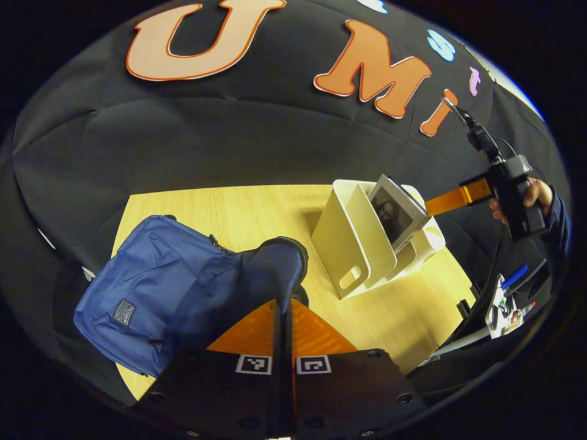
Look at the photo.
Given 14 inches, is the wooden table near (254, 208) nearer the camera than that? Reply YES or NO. NO
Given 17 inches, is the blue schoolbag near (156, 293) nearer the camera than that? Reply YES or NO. YES
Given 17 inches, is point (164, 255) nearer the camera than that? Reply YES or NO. YES
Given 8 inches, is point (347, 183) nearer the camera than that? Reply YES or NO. NO
